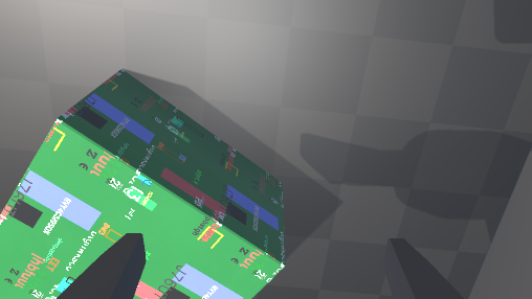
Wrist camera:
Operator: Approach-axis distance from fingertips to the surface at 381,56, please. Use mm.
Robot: 142 mm
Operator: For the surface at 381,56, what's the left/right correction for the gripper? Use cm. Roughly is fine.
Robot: right 7 cm
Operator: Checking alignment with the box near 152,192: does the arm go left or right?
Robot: left
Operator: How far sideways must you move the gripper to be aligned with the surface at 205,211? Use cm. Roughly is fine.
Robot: left 3 cm
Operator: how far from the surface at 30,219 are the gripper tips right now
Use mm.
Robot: 123 mm
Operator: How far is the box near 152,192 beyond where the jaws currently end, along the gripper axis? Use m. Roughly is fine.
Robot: 0.05 m
